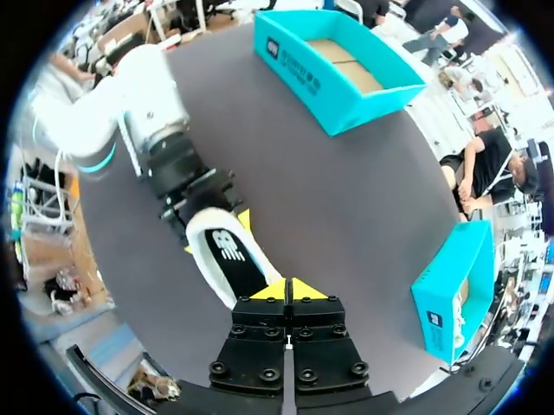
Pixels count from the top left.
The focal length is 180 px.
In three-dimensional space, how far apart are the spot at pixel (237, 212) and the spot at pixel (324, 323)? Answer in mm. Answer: 219 millimeters.
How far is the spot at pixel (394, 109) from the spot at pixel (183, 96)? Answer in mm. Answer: 541 millimeters.
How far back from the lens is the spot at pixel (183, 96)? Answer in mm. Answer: 319 millimeters.
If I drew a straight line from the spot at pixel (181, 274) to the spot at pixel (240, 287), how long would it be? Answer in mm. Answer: 123 millimeters.
